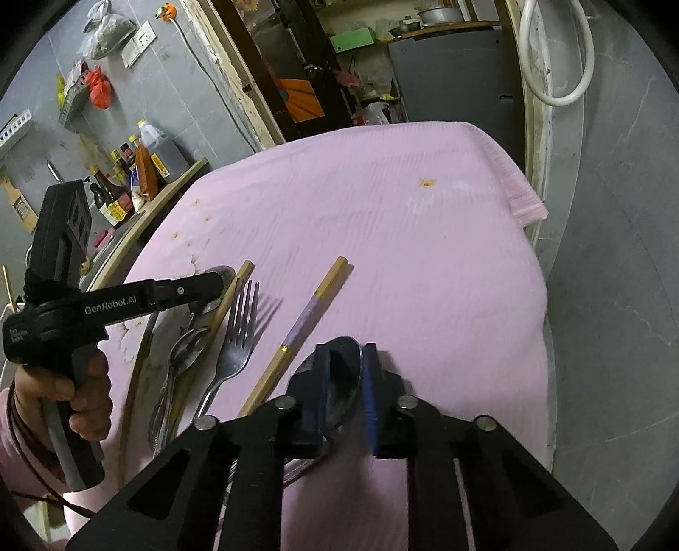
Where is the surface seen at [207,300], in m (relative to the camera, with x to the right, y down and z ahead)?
(-0.107, 0.012, 0.190)

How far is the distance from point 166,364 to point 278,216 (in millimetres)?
170

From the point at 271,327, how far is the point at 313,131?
4.882 ft

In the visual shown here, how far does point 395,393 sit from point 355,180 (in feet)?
0.664

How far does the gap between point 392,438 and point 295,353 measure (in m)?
0.086

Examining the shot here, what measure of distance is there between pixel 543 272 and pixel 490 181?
0.821m

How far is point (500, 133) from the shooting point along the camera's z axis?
72.2 centimetres

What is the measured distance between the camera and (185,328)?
192mm

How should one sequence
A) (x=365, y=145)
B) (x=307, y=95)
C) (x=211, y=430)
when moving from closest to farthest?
(x=211, y=430) < (x=365, y=145) < (x=307, y=95)

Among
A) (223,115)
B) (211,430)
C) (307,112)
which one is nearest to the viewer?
(211,430)

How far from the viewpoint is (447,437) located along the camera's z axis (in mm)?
61

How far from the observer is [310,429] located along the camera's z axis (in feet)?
0.227

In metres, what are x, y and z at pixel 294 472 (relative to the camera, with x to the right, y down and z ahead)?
(-0.022, 0.088, 0.098)

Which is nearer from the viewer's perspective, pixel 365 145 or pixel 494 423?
pixel 494 423

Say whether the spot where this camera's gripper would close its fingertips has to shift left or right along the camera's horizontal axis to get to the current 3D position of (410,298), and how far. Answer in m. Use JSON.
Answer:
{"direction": "right", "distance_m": 0.037}

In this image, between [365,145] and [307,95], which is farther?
[307,95]

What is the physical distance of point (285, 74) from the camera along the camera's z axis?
3.450 feet

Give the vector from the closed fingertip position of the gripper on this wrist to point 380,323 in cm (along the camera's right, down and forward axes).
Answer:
(1.9, -1.7, 0.7)

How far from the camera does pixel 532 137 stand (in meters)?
0.443

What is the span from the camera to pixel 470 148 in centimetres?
21.3

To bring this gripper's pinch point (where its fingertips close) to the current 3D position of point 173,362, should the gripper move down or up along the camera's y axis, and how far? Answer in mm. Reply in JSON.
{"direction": "down", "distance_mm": 19}

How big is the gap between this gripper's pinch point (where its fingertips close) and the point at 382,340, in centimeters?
2.2

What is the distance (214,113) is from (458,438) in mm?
825

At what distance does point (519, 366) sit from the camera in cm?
9.4

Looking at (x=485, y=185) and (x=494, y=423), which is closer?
(x=494, y=423)

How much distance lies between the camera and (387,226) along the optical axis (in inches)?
7.08

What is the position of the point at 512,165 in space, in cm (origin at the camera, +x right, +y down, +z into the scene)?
(22.2, -15.5, 25.7)
